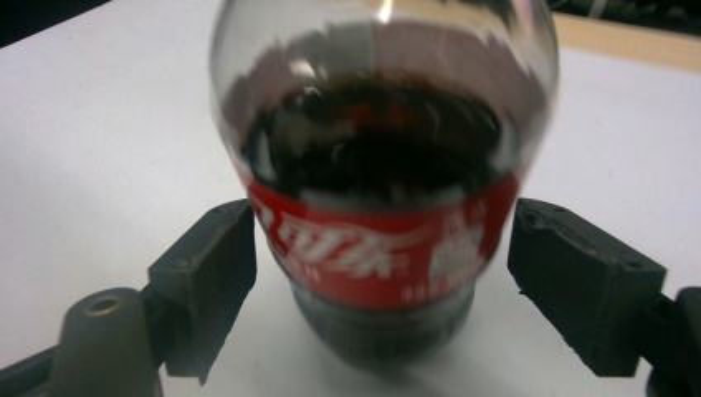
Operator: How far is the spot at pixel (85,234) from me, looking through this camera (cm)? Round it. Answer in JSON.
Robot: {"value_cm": 18}
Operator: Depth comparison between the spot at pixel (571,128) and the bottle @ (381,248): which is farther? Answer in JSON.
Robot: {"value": "spot at pixel (571,128)"}
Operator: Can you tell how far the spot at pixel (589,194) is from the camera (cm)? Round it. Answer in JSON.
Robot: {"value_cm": 17}
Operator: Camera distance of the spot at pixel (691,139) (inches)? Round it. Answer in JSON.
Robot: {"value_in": 7}
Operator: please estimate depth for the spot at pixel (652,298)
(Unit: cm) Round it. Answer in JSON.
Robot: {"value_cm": 6}
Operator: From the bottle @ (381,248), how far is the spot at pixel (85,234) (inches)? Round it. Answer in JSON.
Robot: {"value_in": 7}
